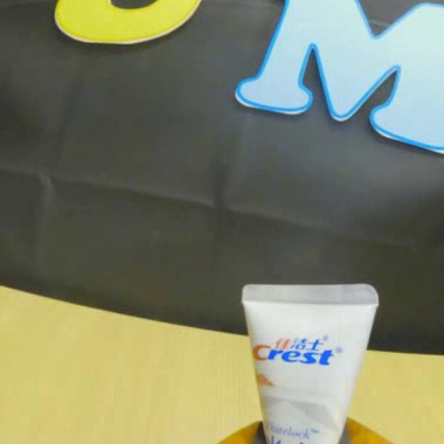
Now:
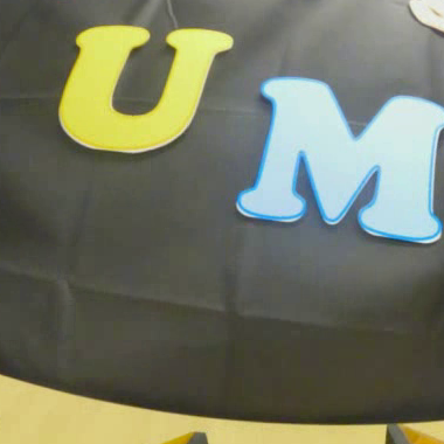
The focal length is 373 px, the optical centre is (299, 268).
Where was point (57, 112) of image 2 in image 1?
[53, 11]
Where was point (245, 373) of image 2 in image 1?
[229, 278]
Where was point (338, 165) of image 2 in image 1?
[353, 61]
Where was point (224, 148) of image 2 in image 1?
[228, 41]
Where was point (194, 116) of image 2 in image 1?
[198, 7]
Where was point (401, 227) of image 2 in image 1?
[417, 131]
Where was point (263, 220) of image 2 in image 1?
[263, 111]
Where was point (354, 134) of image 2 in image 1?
[374, 33]
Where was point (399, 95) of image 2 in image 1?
[428, 2]
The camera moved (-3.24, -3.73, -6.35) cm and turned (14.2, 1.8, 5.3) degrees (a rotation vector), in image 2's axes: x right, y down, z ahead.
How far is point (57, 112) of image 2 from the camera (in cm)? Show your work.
In image 1: (53, 11)
Lens distortion: too large to triangulate
Depth: about 60.8 cm
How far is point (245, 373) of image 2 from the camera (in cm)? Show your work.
In image 1: (229, 278)
Lens distortion: too large to triangulate
Depth: about 70.8 cm
